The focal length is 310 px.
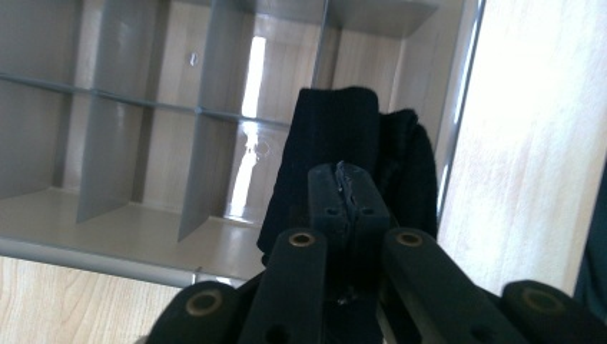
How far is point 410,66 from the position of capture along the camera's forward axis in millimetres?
198

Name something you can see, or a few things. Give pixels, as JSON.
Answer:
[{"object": "black cloth", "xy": [344, 135]}]

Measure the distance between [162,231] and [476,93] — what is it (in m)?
0.23

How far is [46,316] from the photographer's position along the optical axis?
0.760 feet

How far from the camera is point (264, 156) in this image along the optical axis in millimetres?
222

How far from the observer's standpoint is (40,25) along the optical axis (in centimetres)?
19.4

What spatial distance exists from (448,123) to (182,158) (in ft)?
0.57

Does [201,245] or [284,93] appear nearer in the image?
[201,245]

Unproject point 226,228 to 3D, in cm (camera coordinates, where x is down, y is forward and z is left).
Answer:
(3.8, 21.1, 5.2)

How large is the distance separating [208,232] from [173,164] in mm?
61

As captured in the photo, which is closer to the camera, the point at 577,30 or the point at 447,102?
the point at 447,102

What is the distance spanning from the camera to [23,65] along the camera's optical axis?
0.19m

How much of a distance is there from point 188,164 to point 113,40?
0.288 ft

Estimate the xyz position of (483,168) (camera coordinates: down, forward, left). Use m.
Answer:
(-0.003, 0.219, -0.127)

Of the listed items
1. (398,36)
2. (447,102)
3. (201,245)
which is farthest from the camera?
(398,36)

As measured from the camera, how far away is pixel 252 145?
0.22 meters

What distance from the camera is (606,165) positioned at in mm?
225

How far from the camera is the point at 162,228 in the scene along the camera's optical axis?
0.622 feet
